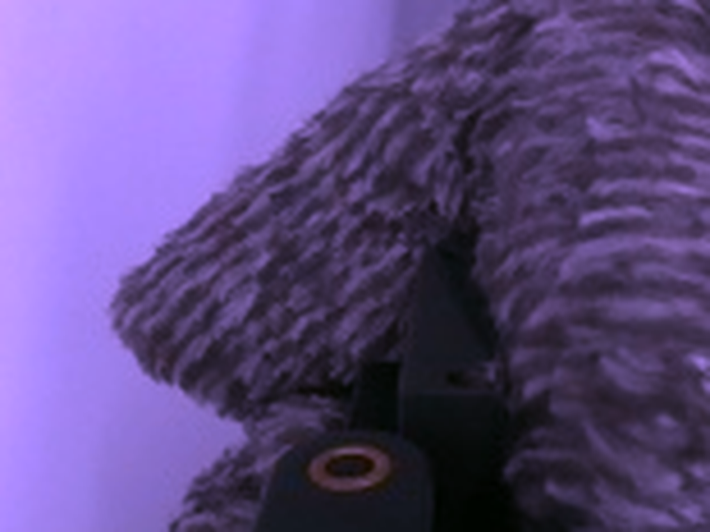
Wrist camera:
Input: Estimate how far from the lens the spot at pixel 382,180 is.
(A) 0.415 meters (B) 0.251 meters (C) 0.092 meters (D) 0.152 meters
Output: C
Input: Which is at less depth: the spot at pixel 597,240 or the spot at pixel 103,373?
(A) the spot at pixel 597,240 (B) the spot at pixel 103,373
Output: A
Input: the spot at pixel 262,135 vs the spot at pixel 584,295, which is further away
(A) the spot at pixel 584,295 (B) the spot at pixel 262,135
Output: B
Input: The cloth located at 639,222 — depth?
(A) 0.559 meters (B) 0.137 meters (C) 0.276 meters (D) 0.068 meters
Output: D
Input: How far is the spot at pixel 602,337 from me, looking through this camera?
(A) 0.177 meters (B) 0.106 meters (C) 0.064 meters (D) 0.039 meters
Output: C
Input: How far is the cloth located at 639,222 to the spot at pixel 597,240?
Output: 0.003 meters.
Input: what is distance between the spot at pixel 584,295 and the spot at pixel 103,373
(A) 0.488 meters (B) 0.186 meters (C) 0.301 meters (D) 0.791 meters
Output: B
